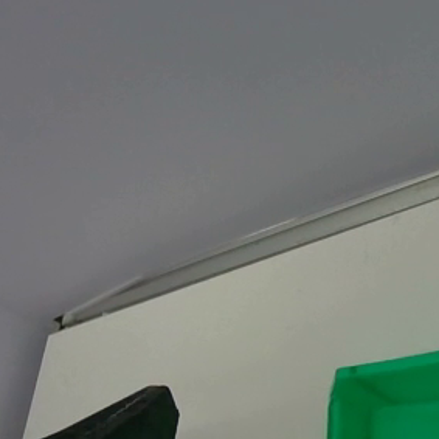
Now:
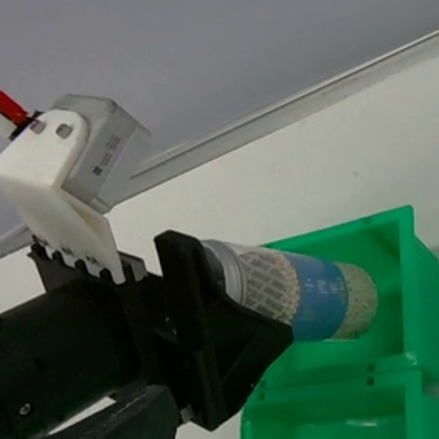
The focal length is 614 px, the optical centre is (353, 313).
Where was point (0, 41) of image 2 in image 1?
[126, 133]
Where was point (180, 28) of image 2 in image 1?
[289, 127]
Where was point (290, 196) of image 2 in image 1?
[381, 289]
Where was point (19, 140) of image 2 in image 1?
moved
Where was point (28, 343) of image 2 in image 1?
moved
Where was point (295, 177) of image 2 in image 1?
[387, 271]
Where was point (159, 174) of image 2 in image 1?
[252, 252]
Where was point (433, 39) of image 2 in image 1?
out of view
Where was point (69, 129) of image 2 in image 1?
moved
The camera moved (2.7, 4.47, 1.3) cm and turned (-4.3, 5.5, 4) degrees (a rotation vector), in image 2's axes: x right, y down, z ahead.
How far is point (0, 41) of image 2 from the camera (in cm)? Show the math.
Match in image 1: (126, 133)
Lens distortion: too large to triangulate
Depth ~ 56.4 cm
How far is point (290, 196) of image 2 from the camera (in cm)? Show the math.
Match in image 1: (381, 289)
Lens distortion: small
Without the rotation = (381, 289) rotated by (4.3, -5.5, -4) degrees = (319, 243)
Disparity in y = 243 - 196 = 47 px
Pixels from centre = 243 - 313 = -70 px
Depth = (focal length * move down - pixels from centre * move ahead) / disparity = (614 * 4.47 - (-70) * 1.3) / 47 = (2744.58 - (-91)) / 47 = 2835.58 / 47 = 60.3 cm
